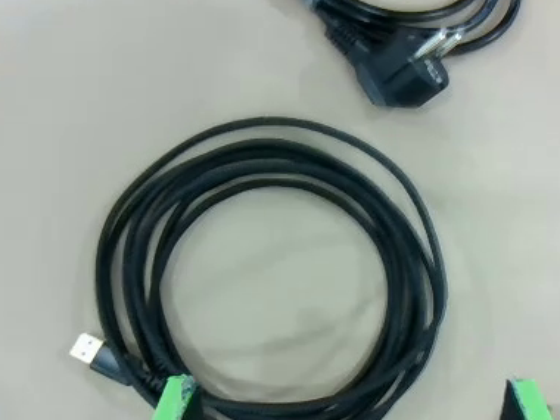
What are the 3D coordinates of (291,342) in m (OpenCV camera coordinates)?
(0.005, 0.063, 0.250)

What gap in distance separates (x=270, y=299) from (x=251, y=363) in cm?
3.2

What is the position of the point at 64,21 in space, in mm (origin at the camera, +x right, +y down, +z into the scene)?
(-123, -107, 273)

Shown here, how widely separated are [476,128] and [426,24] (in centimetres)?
6.7

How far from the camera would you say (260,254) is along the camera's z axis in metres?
0.26

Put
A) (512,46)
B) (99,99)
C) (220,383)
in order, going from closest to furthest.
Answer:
(220,383), (99,99), (512,46)

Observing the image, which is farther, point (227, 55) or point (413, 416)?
point (227, 55)

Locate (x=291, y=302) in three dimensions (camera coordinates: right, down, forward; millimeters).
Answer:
(5, 44, 253)

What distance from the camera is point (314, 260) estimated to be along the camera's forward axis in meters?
0.26

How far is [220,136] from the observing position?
265mm

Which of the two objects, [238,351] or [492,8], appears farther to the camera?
[492,8]

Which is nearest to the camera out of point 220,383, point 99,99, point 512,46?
point 220,383

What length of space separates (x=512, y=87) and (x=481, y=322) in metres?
0.14

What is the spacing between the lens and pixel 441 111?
0.912ft

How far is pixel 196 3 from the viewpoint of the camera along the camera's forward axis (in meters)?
0.28

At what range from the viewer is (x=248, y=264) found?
0.26m

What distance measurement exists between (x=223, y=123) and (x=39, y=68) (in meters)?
0.11

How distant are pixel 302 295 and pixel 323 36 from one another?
0.14m

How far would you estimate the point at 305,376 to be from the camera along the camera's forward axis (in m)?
0.25

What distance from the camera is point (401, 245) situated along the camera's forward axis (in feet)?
0.83

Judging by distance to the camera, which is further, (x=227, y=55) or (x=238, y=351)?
(x=227, y=55)

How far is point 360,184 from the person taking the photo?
10.14 inches

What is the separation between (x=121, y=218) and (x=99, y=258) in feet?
0.07
